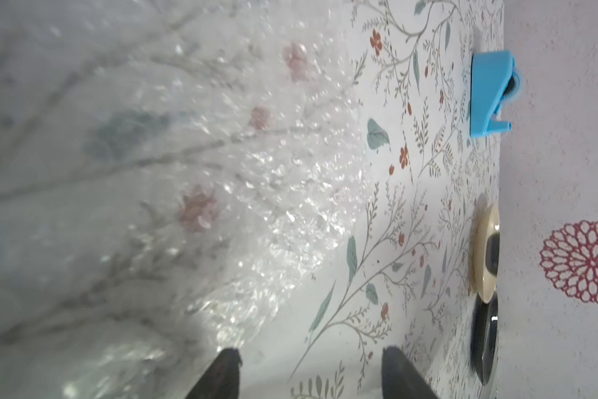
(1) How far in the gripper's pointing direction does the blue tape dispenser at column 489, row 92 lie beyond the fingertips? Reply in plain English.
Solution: To be level with the blue tape dispenser at column 489, row 92, the gripper must still advance 12in.
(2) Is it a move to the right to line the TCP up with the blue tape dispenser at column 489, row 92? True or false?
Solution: True.
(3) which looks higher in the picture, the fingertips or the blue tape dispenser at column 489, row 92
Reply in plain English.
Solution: The blue tape dispenser at column 489, row 92 is higher in the picture.
